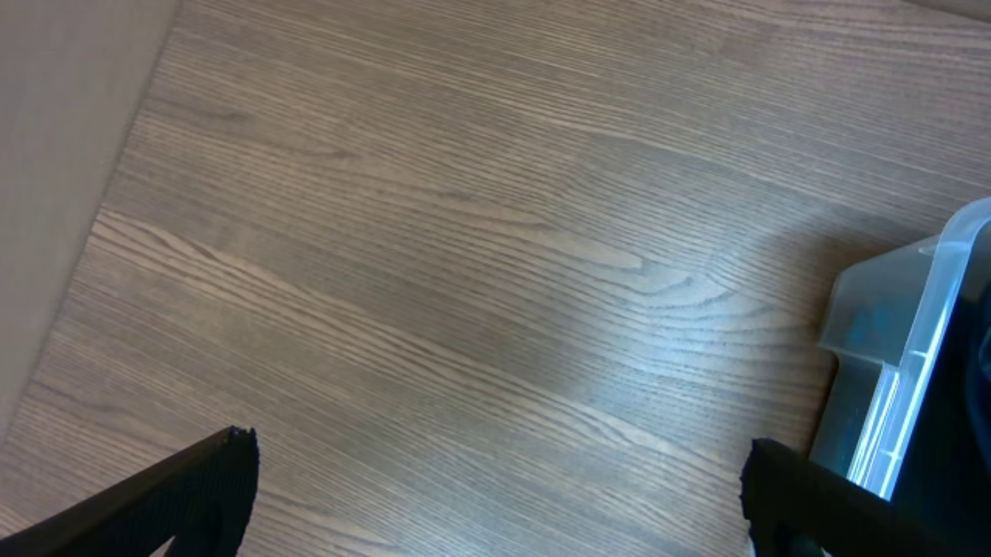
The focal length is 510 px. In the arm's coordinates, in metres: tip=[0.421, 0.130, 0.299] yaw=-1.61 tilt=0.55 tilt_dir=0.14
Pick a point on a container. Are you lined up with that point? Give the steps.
Container: at (895, 293)
Where the gripper would land: (539, 357)
Error right in the image ≈ 0.206 m
Error up in the image ≈ 0.044 m
Image right, in the arm's axes = (cos(yaw), sin(yaw)) = (cos(-1.61), sin(-1.61)) = (-0.039, -0.999)
Image up, in the arm's axes = (-sin(yaw), cos(yaw)) = (0.999, -0.039)
Move = error right × image right + error up × image up = 0.206 × (-0.039, -0.999) + 0.044 × (0.999, -0.039) = (0.036, -0.208) m
Goal = tip + move = (0.421, 0.130) + (0.036, -0.208) = (0.457, -0.078) m
Length of the move = √(0.036² + (-0.208)²) = 0.211 m
Lined up (within 0.02 m)? 0.211 ≥ 0.02, so no
